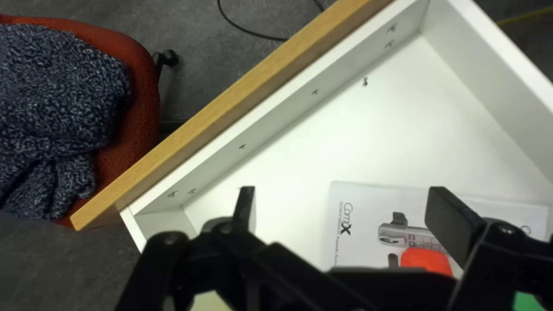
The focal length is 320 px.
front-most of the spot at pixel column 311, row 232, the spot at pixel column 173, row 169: spot at pixel column 173, row 169
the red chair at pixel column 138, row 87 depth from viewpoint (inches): 30
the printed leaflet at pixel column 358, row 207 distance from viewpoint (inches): 14
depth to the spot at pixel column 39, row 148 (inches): 27
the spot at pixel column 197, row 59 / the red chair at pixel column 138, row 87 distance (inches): 21
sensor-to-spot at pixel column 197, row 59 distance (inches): 49
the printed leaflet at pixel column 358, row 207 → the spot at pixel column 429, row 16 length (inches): 8
